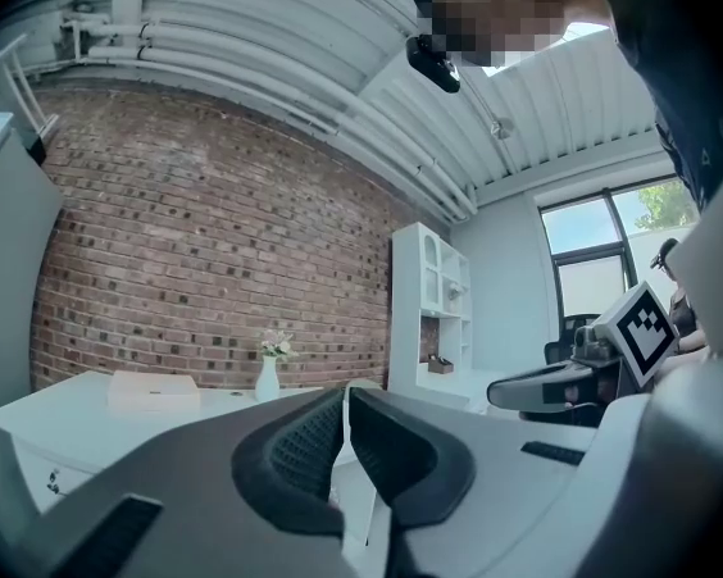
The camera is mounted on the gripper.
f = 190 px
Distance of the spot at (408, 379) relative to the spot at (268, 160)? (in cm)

177.8 cm

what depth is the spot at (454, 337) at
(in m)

1.789 m

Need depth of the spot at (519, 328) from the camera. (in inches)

67.4 in

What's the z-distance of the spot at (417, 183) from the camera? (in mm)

1926 mm

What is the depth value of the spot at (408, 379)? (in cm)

125.5 cm

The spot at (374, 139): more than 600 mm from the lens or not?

yes

